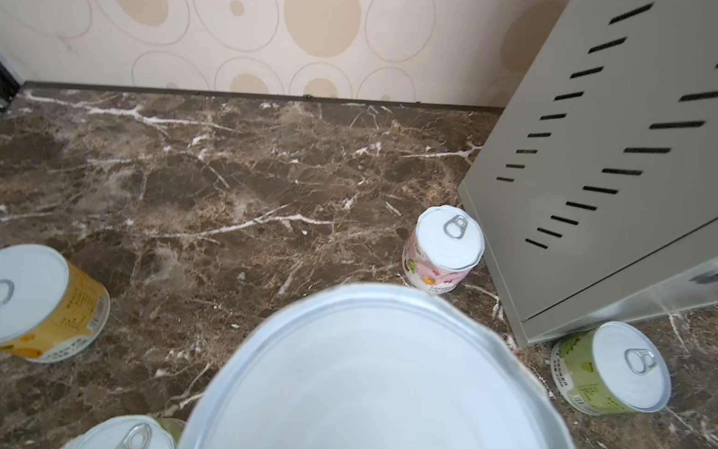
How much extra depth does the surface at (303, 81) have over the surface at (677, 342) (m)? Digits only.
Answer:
0.147
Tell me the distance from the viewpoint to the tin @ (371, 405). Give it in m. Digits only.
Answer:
0.062
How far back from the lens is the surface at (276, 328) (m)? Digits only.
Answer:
0.066
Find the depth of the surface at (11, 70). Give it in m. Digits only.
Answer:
0.448
